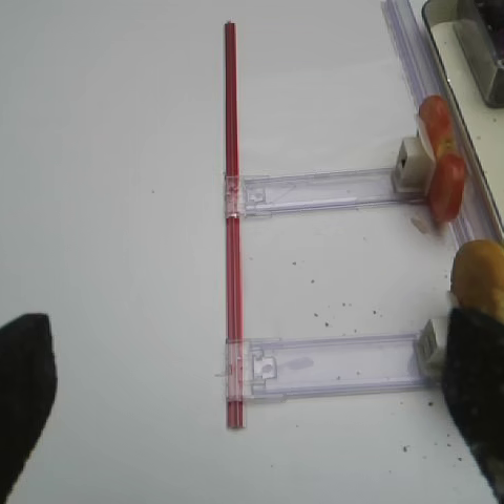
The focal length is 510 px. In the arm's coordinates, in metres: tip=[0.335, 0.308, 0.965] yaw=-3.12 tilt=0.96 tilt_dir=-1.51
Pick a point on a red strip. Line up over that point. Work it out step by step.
Red strip: at (235, 307)
Going straight down, the gripper lands at: (268, 478)
Error right in the image ≈ -0.020 m
Error up in the image ≈ 0.107 m
Image right, in the arm's axes = (cos(yaw), sin(yaw)) = (cos(-3.12), sin(-3.12)) = (-1.000, -0.022)
Image up, in the arm's axes = (-sin(yaw), cos(yaw)) = (0.022, -1.000)
Move = error right * image right + error up * image up = -0.020 * (-1.000, -0.022) + 0.107 * (0.022, -1.000) = (0.022, -0.107) m
Goal = tip + move = (0.335, 0.308) + (0.022, -0.107) = (0.357, 0.201) m
Length of the move = sqrt(0.022^2 + (-0.107)^2) = 0.109 m
Lined up before moving (within 0.02 m)? 0.109 >= 0.02, so no
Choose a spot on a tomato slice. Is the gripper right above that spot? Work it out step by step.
Tomato slice: at (447, 184)
Going straight down, the gripper lands at: (268, 478)
Error right in the image ≈ 0.123 m
Error up in the image ≈ 0.165 m
Image right, in the arm's axes = (cos(yaw), sin(yaw)) = (cos(-3.12), sin(-3.12)) = (-1.000, -0.022)
Image up, in the arm's axes = (-sin(yaw), cos(yaw)) = (0.022, -1.000)
Move = error right * image right + error up * image up = 0.123 * (-1.000, -0.022) + 0.165 * (0.022, -1.000) = (-0.119, -0.168) m
Goal = tip + move = (0.335, 0.308) + (-0.119, -0.168) = (0.216, 0.140) m
Length of the move = sqrt((-0.119)^2 + (-0.168)^2) = 0.206 m
Lined up (within 0.02 m)? 0.206 >= 0.02, so no
